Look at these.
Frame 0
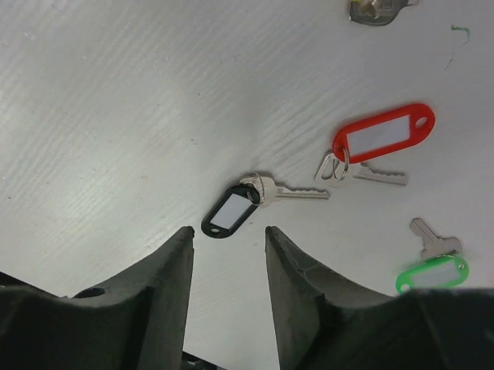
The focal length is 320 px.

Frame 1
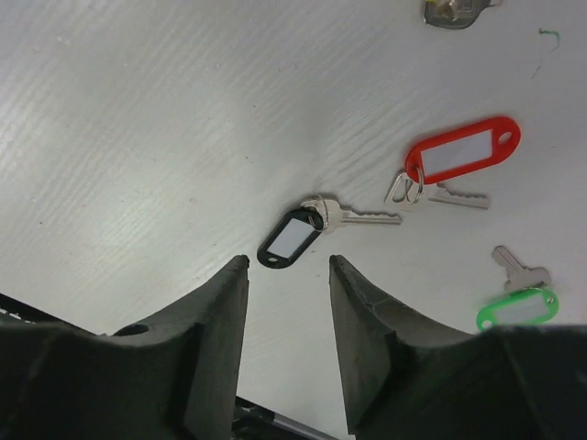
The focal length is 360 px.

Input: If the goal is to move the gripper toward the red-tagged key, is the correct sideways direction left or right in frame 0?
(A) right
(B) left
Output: (A) right
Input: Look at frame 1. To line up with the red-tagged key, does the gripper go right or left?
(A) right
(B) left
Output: (A) right
